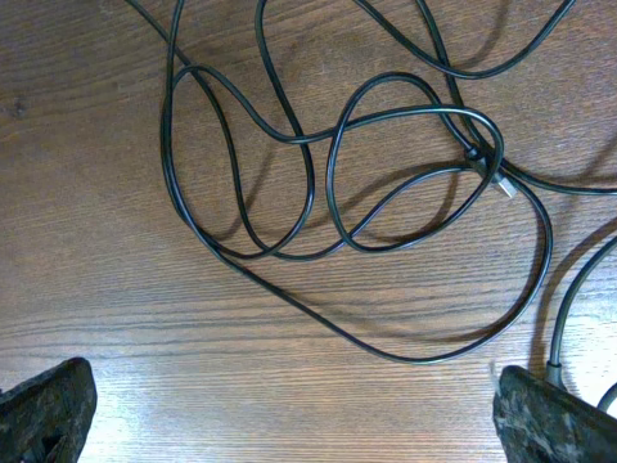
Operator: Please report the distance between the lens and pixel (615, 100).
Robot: Somewhere near 193 mm.
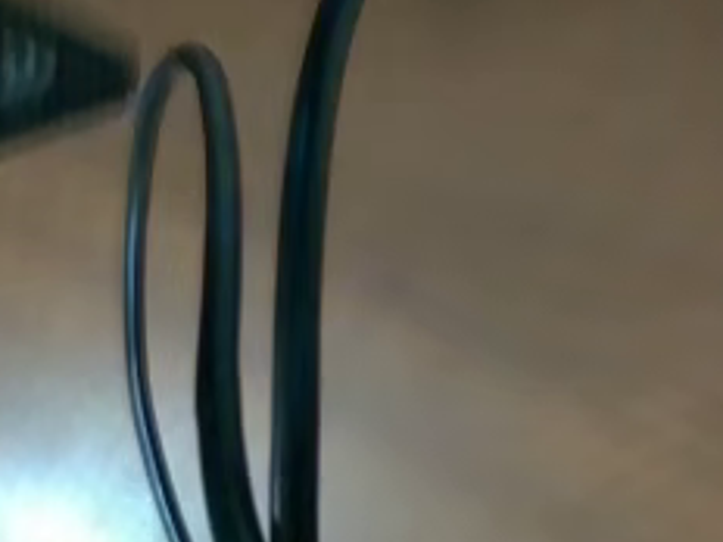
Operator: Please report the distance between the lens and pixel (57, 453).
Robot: Somewhere near 459 mm.
